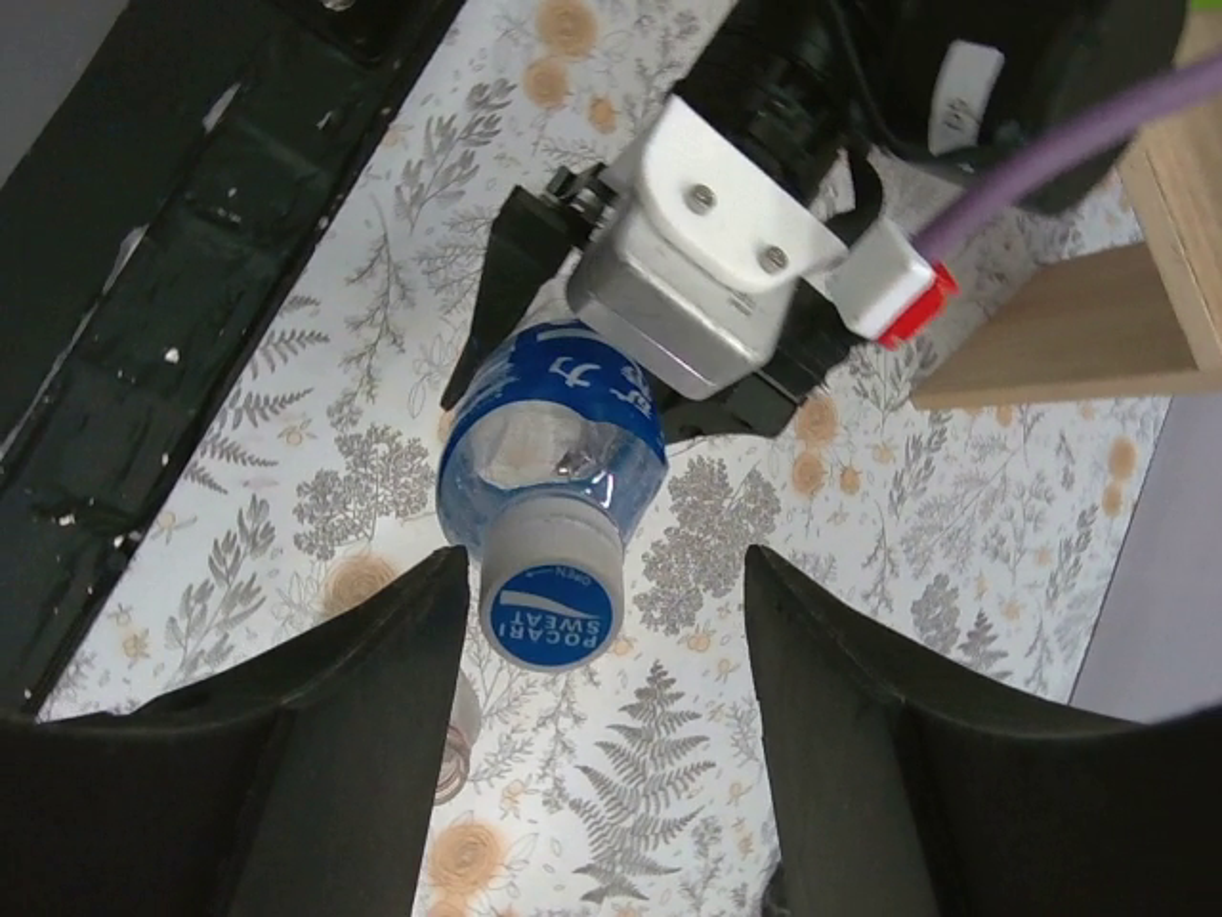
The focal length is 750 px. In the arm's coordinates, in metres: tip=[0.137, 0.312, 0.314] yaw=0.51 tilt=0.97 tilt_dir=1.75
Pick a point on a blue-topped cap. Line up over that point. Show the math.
Blue-topped cap: at (548, 597)
Where the gripper would land: (604, 563)
Offset right in the picture ≈ -0.011 m
Offset up in the picture ≈ -0.006 m
Picture right, in the arm's axes = (cos(yaw), sin(yaw)) = (cos(0.51), sin(0.51)) = (0.873, 0.488)
Picture up, in the arm's axes = (-sin(yaw), cos(yaw)) = (-0.488, 0.873)
Move = offset right * picture right + offset up * picture up = -0.011 * (0.873, 0.488) + (-0.006) * (-0.488, 0.873) = (-0.007, -0.011) m
Goal = tip + move = (0.137, 0.312) + (-0.007, -0.011) = (0.130, 0.301) m
Length of the move = sqrt((-0.007)^2 + (-0.011)^2) = 0.013 m
Lined up to begin with (within 0.02 m)? 0.013 < 0.02, so yes
